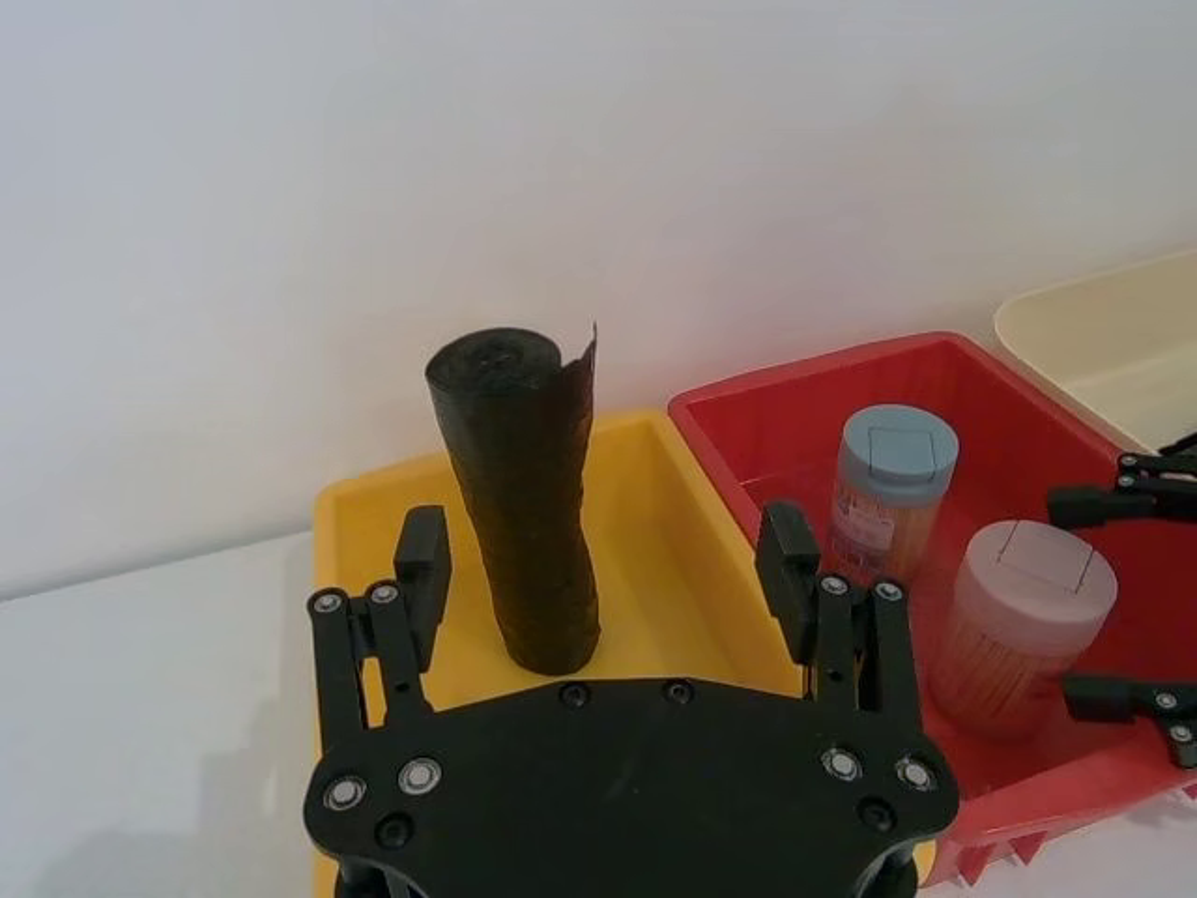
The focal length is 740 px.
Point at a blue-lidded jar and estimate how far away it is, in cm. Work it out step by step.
Pixel: (900, 449)
Edge pixels: (836, 483), (938, 506)
Span in the image = sqrt((938 - 836)**2 + (506 - 483)**2) = 105 px
Actual span ~ 4.8 cm
Distance from the camera = focal length * actual span / span in the image = 740 * 4.8 / 105 = 33.8 cm
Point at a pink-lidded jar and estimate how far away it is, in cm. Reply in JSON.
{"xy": [1037, 590], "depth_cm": 27.6}
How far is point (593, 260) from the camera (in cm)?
39.8
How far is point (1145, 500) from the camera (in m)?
0.260
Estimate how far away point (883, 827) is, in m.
0.097
